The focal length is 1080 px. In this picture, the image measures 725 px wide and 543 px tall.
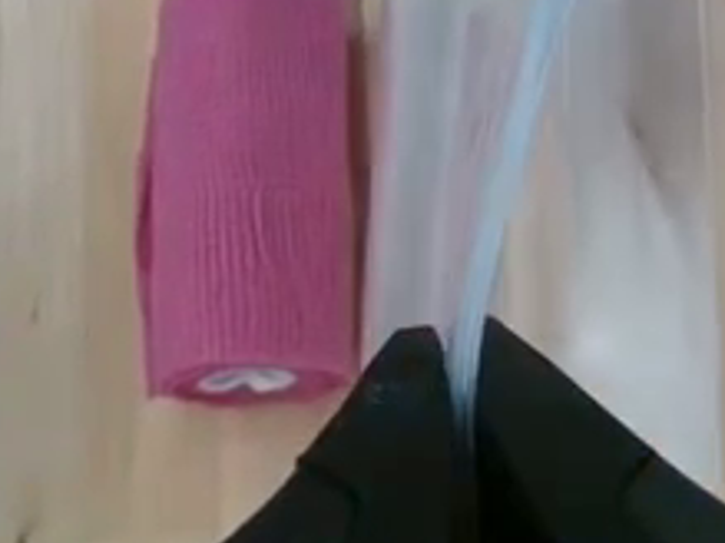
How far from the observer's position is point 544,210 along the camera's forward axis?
24.4cm

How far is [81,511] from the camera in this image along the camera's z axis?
0.890ft

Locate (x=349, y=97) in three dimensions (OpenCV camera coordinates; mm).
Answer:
(-3, -44, 271)

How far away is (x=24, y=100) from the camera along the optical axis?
320mm

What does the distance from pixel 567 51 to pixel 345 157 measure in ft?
0.192

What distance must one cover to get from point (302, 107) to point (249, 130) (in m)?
0.014

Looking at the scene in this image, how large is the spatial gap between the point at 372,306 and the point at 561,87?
2.67 inches

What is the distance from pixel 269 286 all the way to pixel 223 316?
0.012m

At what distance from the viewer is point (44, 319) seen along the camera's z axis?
0.961 ft

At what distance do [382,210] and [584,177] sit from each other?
0.047 meters

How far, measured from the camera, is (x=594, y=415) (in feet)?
0.267

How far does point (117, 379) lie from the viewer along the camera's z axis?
0.912 feet

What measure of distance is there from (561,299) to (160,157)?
98 millimetres

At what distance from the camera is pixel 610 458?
7.4 cm

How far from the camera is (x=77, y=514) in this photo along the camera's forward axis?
27.2cm

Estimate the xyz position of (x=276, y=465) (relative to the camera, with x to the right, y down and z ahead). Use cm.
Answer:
(-2.0, 4.5, 25.4)

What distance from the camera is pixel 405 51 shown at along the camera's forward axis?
0.267 meters

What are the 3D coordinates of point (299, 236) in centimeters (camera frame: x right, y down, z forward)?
(-1.4, -0.8, 23.4)
